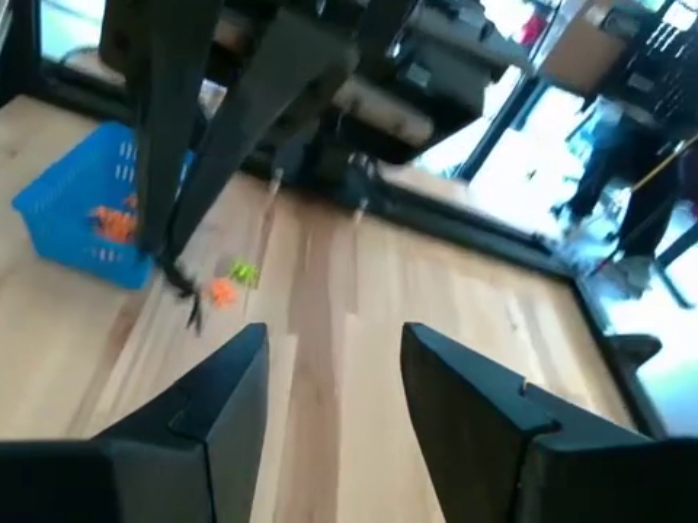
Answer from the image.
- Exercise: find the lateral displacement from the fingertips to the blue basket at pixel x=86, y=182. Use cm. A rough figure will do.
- 21 cm left
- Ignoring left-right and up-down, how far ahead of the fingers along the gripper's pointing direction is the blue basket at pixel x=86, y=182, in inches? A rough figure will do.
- 13 in
